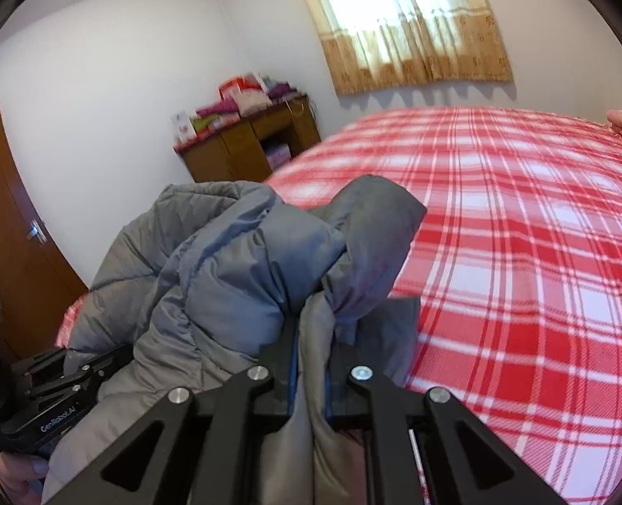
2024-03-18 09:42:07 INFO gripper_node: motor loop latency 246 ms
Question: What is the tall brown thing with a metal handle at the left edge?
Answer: A door

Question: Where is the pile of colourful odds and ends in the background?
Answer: It is on top of the wooden desk.

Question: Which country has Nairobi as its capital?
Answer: Kenya

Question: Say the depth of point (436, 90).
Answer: 141.2 centimetres

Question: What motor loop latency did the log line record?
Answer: The log line recorded a motor loop latency of 246 ms.

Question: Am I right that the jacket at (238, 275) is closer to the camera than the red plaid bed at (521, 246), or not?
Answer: yep

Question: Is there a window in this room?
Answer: Yes, there is.

